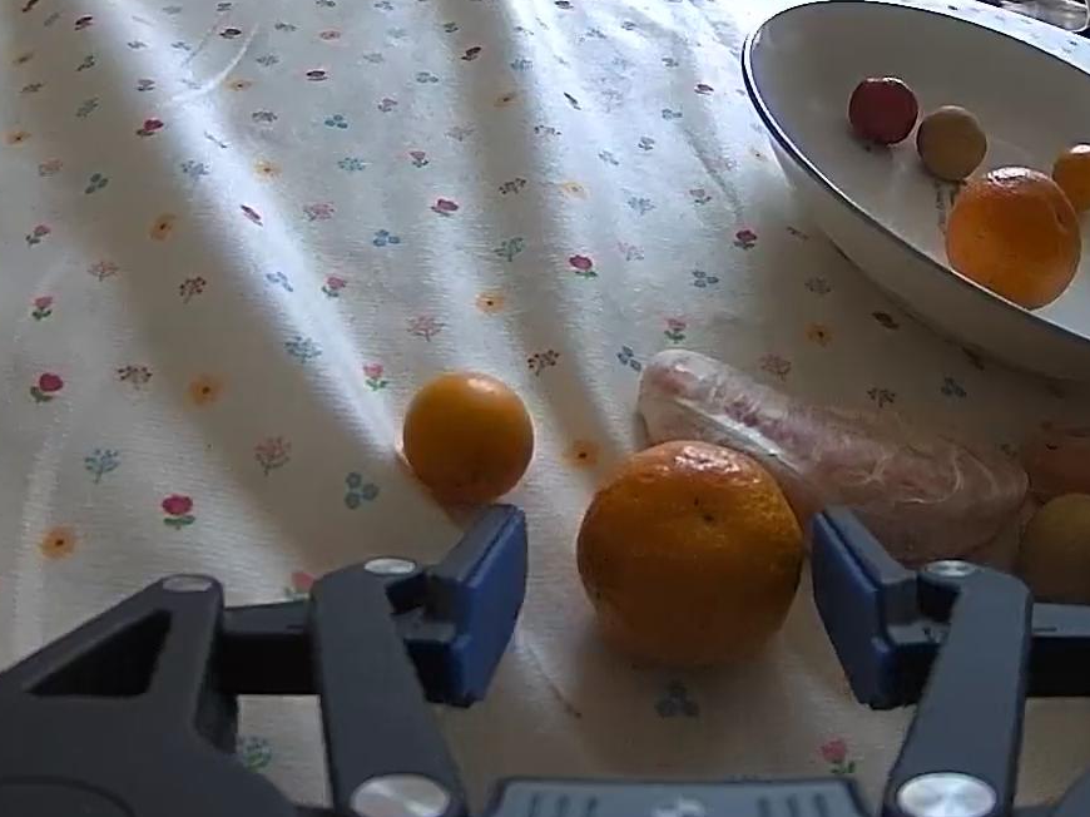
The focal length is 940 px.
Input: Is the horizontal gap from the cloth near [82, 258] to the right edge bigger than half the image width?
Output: Yes
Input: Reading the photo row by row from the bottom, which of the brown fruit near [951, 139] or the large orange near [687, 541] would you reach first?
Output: The large orange
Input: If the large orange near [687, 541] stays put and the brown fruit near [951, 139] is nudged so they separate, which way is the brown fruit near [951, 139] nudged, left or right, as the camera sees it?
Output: Right
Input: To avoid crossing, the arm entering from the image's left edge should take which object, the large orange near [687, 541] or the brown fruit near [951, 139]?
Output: The large orange
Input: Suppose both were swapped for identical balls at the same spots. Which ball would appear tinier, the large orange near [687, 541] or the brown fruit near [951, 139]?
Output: The brown fruit
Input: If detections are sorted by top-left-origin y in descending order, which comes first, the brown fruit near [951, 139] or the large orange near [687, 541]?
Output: The large orange
